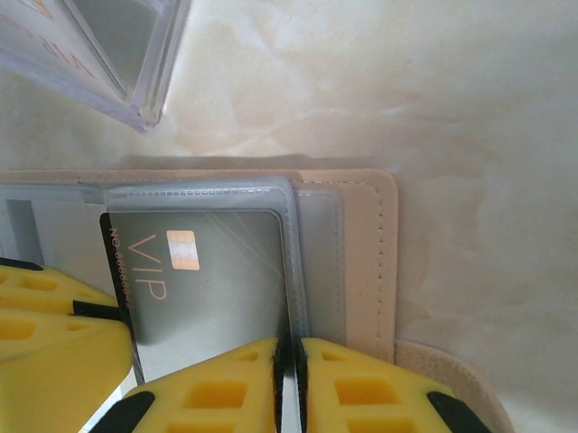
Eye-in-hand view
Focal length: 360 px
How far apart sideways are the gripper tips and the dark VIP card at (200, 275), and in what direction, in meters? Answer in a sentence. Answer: With respect to the gripper tips, the lateral displacement of the dark VIP card at (200, 275) is 0.025 m left.
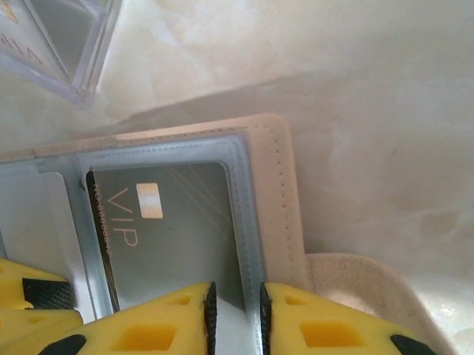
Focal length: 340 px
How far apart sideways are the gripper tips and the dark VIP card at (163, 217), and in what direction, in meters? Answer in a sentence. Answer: With respect to the gripper tips, the lateral displacement of the dark VIP card at (163, 217) is 0.023 m left.
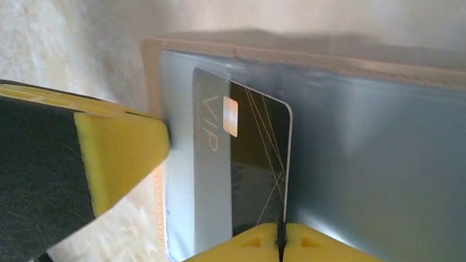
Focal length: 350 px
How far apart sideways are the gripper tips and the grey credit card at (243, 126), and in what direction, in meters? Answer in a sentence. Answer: With respect to the gripper tips, the lateral displacement of the grey credit card at (243, 126) is 0.013 m left.
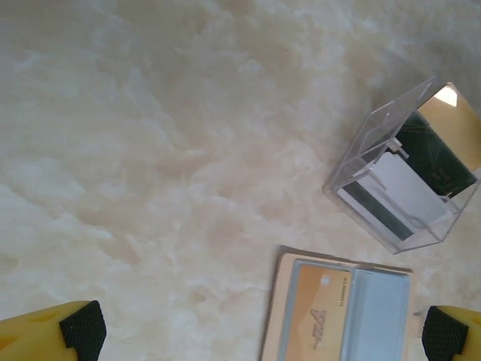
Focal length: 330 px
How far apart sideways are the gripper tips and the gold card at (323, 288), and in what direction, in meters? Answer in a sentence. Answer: With respect to the gripper tips, the lateral displacement of the gold card at (323, 288) is 0.050 m right.
